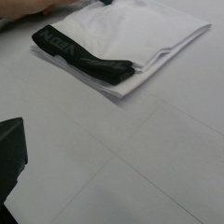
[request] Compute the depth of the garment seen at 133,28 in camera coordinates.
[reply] 335 millimetres.
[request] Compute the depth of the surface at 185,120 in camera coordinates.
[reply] 237 millimetres.
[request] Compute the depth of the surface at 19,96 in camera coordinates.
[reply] 270 millimetres.
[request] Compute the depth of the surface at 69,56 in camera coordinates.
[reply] 279 millimetres.
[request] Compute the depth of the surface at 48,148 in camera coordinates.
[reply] 224 millimetres.
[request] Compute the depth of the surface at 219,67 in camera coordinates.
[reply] 284 millimetres.
